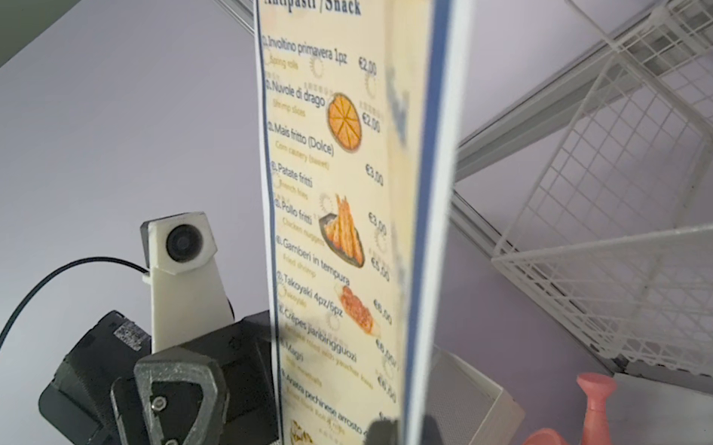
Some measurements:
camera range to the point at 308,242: 18.9 cm
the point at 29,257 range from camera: 69.6 cm
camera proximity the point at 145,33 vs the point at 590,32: The point at 590,32
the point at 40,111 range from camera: 71.0 cm
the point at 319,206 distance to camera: 17.8 cm
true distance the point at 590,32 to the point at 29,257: 70.2 cm
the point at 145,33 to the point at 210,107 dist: 13.7 cm
